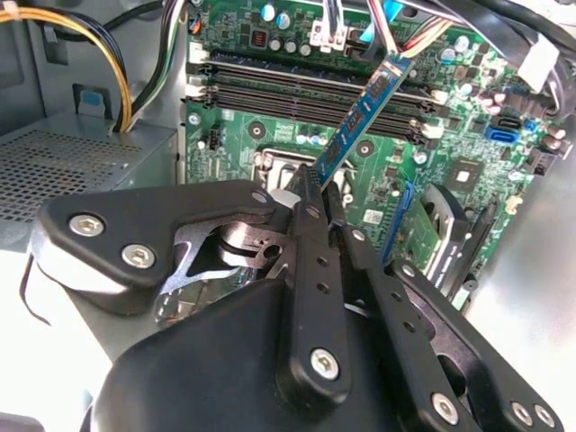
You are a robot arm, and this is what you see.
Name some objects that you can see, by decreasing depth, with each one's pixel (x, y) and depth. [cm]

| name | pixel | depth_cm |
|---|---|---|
| green expansion card | [265, 97] | 22.8 |
| metal power supply | [40, 161] | 19.2 |
| yellow and black cable | [15, 13] | 15.9 |

